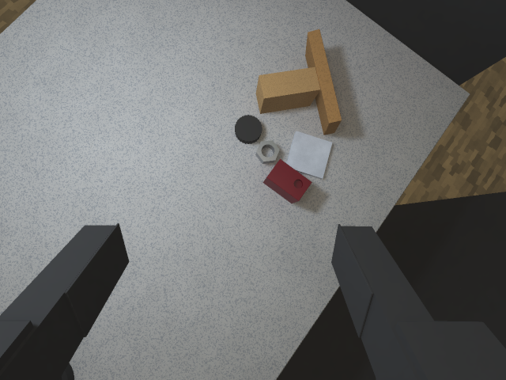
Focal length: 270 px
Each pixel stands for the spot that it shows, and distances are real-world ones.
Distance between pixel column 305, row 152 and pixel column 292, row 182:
9 cm
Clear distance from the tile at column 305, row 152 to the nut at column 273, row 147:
2 cm
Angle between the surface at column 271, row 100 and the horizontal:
89°
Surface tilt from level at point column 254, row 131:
0°
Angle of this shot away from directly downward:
8°
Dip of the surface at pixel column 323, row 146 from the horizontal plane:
0°
